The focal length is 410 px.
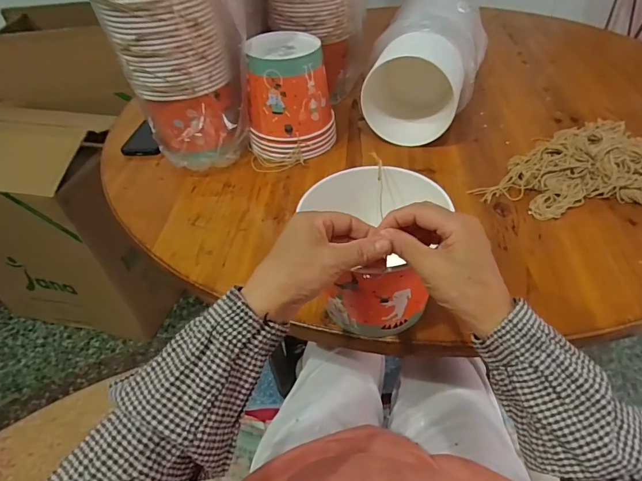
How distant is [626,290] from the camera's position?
1.559 feet

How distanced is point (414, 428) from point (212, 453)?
380 mm

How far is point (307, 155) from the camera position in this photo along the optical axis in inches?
29.34

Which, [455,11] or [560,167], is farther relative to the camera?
[455,11]

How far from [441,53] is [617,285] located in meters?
0.446

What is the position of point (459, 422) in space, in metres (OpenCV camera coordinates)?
(0.191, 0.249, 0.554)

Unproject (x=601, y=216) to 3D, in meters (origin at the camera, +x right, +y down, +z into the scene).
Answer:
(0.409, -0.036, 0.575)

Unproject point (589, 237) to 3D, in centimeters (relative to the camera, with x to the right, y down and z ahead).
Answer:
(37.3, -0.4, 55.0)

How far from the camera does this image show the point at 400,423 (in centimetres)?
60.5

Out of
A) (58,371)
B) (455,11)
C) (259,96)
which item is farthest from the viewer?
(58,371)

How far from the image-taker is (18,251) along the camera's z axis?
1297 millimetres

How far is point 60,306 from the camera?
147.6 centimetres

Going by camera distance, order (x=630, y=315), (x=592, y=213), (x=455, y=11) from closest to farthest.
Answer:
(x=630, y=315) < (x=592, y=213) < (x=455, y=11)

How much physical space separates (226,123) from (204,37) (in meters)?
0.130

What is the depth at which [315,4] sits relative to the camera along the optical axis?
2.440ft

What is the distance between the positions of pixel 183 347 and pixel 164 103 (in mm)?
531

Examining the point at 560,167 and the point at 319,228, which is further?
the point at 560,167

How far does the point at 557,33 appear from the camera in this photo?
1.108 m

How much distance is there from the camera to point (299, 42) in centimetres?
69.8

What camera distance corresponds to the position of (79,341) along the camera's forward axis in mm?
1450

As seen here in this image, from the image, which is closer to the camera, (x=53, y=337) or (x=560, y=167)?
(x=560, y=167)

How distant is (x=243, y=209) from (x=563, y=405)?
519 mm

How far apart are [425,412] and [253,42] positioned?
2.176 ft
